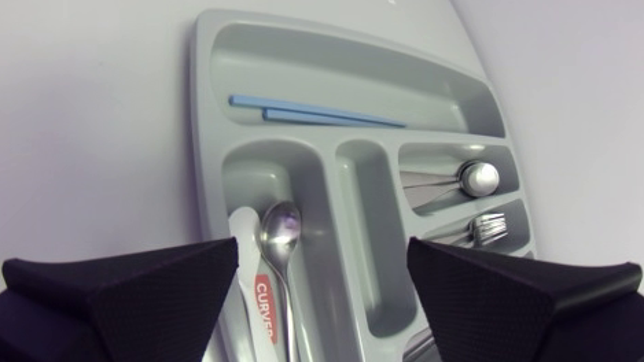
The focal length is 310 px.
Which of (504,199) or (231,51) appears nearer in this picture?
(231,51)

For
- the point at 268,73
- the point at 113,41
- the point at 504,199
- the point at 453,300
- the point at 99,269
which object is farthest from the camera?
the point at 504,199

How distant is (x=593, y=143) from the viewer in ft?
1.266

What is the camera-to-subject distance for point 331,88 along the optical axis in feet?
0.819

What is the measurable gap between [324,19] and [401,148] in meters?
0.154

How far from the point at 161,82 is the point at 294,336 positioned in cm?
17.4

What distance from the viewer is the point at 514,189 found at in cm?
31.7

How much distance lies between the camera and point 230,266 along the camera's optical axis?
101 mm

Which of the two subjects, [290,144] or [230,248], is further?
[290,144]

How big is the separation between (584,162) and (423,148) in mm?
407

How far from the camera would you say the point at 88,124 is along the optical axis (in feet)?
0.447

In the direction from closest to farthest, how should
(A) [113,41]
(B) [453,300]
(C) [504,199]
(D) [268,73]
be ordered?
(B) [453,300] → (A) [113,41] → (D) [268,73] → (C) [504,199]

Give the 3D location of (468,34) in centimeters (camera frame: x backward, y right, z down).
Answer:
(-55.1, 30.8, -30.3)

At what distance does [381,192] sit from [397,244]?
3.6cm

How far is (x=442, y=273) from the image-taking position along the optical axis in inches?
3.27

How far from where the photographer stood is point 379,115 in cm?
27.9

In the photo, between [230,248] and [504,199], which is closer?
[230,248]

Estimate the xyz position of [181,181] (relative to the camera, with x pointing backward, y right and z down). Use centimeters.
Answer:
(-16.4, -7.9, 0.1)

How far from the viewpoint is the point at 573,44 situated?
15.04 inches

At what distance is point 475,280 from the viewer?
6.6cm

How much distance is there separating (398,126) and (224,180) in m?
0.186

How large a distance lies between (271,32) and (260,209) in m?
0.115

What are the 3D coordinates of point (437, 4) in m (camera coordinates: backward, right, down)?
(-0.487, 0.215, -0.327)
